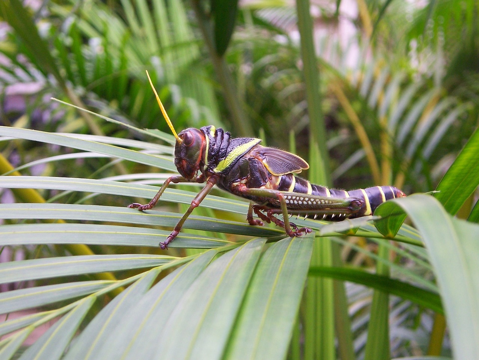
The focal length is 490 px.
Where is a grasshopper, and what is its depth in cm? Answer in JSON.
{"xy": [260, 181], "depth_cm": 15.3}
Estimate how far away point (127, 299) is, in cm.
9.9
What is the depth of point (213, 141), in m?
0.15
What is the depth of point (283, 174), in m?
0.15
